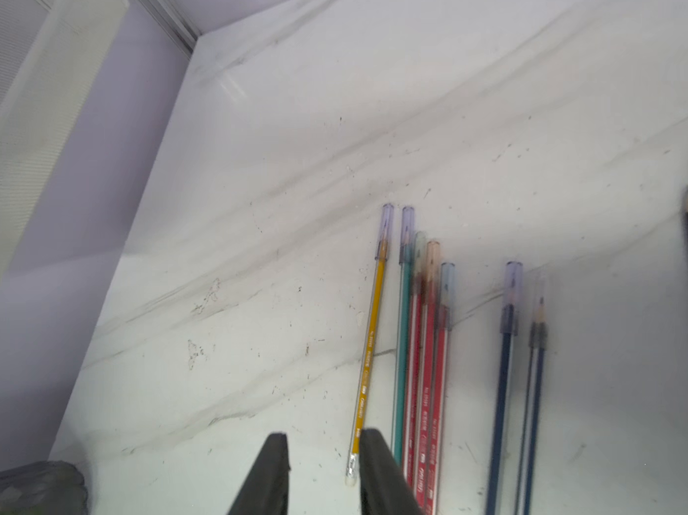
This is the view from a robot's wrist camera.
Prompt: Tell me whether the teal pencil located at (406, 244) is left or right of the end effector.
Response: The teal pencil located at (406, 244)? right.

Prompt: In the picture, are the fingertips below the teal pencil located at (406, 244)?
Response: Yes.

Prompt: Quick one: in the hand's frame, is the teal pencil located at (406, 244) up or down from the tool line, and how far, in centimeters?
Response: It's 2.4 centimeters down in the gripper's frame.

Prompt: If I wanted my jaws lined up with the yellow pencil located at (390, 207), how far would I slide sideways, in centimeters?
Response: Estimate: 5.9 centimeters right.

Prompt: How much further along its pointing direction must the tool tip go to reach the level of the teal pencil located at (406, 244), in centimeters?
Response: 18.7 centimeters along the approach axis.

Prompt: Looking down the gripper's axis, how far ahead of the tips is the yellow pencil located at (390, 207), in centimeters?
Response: About 21.7 centimeters.

